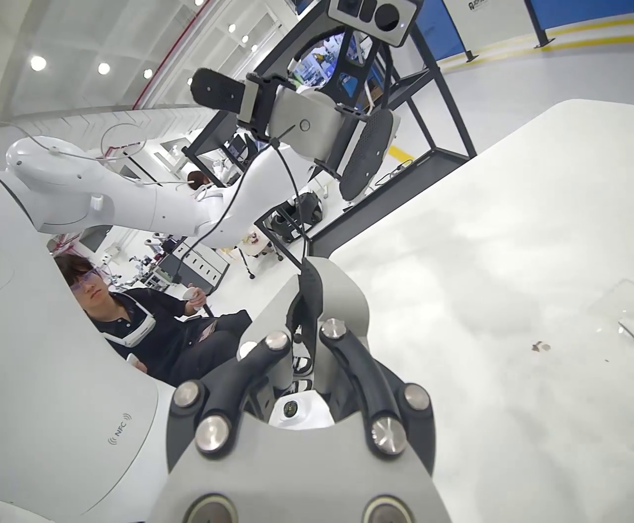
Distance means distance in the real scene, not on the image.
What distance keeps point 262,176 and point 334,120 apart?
22.7 cm

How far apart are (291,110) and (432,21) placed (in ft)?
11.217

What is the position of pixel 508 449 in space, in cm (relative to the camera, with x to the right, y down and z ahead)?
(16.5, 17.0, 18.7)

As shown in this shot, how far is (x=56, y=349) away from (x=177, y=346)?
86.7cm

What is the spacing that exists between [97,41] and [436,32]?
163.34 inches

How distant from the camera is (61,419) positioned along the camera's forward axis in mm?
243

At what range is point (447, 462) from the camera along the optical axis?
210 millimetres

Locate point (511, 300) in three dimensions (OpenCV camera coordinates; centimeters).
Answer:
(22.7, 5.9, 26.9)

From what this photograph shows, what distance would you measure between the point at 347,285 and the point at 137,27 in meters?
4.914

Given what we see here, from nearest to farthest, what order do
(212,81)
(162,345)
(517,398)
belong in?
(212,81)
(517,398)
(162,345)

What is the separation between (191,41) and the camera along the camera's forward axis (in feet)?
11.717

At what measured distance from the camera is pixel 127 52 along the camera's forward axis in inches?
132.99

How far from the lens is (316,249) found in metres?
1.128

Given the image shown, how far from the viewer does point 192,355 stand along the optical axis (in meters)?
0.920

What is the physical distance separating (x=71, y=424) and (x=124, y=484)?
100mm

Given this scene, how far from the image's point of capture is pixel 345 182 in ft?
0.664

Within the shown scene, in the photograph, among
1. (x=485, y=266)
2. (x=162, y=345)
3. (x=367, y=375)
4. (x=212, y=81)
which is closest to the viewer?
(x=367, y=375)

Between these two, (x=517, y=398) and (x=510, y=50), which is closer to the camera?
(x=517, y=398)

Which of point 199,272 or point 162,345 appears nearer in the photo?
point 162,345

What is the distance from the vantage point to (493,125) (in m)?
1.461

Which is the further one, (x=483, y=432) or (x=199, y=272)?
(x=199, y=272)

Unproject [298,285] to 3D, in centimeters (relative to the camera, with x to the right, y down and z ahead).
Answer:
(-0.6, 1.5, 10.4)

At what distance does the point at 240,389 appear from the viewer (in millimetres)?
67
